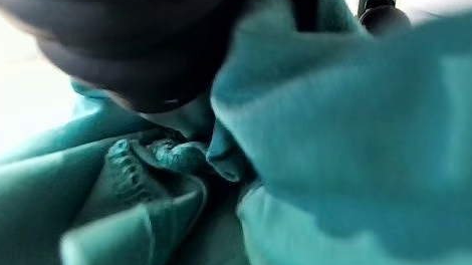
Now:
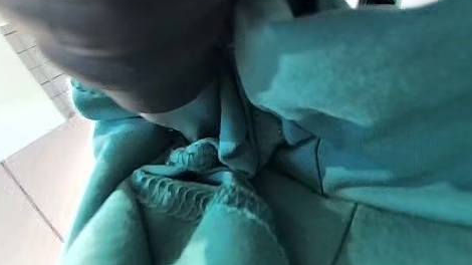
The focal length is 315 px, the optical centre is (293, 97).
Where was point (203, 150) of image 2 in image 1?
on the gripper
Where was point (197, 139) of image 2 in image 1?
on the gripper
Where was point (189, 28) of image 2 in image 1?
on the gripper
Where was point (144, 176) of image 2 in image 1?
on the gripper
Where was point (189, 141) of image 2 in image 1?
on the gripper
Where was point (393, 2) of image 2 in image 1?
on the gripper
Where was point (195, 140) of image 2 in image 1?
on the gripper
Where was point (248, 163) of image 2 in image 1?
on the gripper
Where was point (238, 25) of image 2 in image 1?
on the gripper
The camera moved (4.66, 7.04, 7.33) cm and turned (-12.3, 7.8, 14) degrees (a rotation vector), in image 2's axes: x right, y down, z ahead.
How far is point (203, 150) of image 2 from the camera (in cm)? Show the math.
Same point in image 1: it moves with the camera, so can't triangulate
Depth by eye ≈ 8.6 cm
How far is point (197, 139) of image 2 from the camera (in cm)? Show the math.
Same point in image 1: it moves with the camera, so can't triangulate
Depth by eye ≈ 8.9 cm
